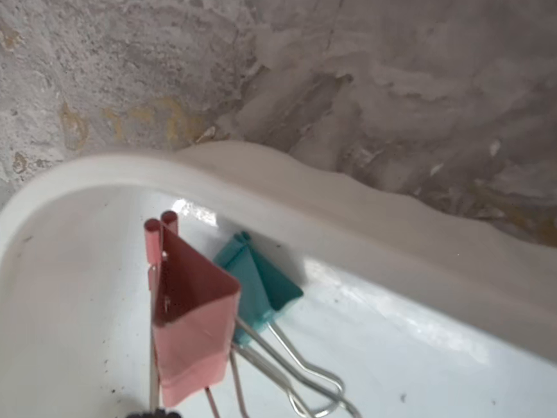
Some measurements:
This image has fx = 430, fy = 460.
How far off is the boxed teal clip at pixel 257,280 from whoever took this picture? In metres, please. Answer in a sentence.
The range from the camera to the boxed teal clip at pixel 257,280 is 0.137 m.
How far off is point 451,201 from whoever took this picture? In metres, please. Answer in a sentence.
The range from the camera to point 451,201 is 0.127 m.
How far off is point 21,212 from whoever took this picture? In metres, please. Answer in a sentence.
The range from the camera to point 21,212 is 0.076 m.
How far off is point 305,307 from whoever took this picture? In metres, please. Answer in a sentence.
The range from the camera to point 305,307 is 0.141 m.
